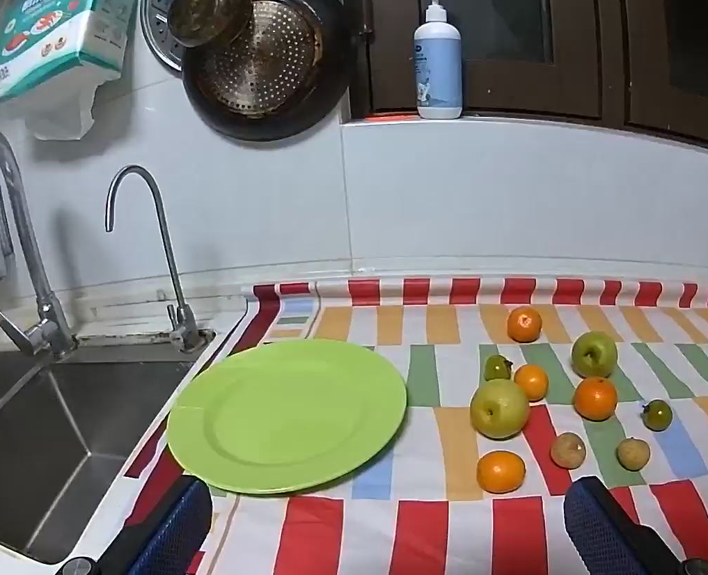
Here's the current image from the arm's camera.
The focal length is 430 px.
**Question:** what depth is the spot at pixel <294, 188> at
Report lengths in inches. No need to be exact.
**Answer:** About 22 in

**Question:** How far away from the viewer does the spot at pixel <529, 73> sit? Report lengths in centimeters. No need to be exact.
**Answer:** About 52 cm

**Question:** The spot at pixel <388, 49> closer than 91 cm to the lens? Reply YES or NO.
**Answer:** YES

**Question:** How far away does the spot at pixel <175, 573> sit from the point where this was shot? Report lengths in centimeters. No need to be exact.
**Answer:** About 7 cm

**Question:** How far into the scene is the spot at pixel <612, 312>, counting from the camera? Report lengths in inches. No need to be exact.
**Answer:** About 20 in

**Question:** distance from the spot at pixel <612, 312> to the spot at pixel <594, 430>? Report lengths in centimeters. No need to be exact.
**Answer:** About 27 cm

